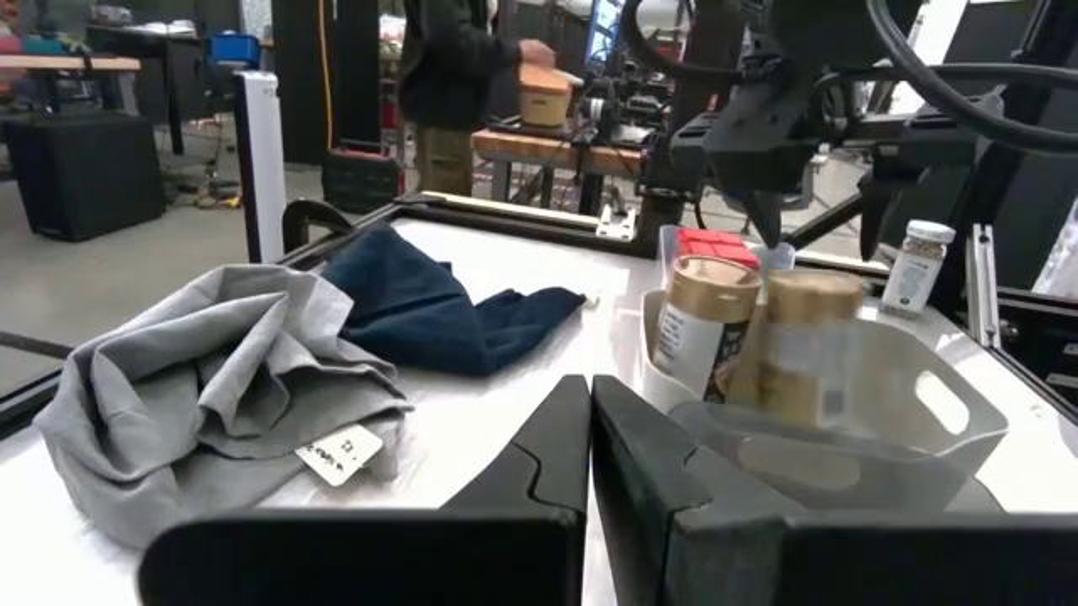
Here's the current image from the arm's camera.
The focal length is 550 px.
Q1. Assuming the camera doesn't move, which way should the white cap at (927, 229) be pushed sideways so it sits in the horizontal centre of the image?
A1. left

Q2. State which way the white-capped spice jar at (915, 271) must move sideways for it to be horizontally centred in the photo.
A2. left

